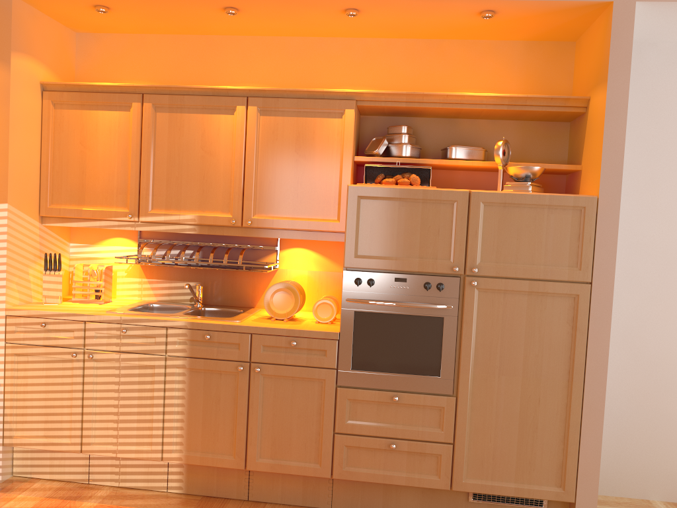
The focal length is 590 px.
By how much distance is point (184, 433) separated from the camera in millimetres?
3069

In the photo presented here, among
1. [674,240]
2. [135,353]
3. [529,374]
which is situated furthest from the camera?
[674,240]

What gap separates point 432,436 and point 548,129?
6.03 ft

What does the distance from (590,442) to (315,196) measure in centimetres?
185

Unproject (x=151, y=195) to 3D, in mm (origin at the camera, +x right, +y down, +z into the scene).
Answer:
(-1053, -330, 3305)

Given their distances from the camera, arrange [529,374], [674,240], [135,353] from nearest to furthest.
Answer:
[529,374] → [135,353] → [674,240]

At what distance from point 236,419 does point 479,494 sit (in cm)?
134

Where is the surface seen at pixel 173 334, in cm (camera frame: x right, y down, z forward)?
(-86, 42, 304)

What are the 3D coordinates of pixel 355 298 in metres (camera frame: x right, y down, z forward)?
(0.08, 0.22, 2.93)

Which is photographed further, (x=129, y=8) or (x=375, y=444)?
(x=129, y=8)

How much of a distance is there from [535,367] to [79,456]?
2481 millimetres

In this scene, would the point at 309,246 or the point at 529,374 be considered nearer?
the point at 529,374

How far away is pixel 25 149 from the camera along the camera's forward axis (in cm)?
323

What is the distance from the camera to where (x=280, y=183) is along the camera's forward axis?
127 inches

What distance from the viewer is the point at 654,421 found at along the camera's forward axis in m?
3.37

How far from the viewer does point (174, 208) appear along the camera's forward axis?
10.8 ft

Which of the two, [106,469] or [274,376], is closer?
[274,376]

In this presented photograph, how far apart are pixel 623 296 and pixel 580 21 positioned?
5.00 ft

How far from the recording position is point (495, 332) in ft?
9.41

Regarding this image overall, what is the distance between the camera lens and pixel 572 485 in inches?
112

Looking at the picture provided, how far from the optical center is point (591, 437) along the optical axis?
2.83 meters

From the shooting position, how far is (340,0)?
2.90 m

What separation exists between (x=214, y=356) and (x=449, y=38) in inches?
87.2
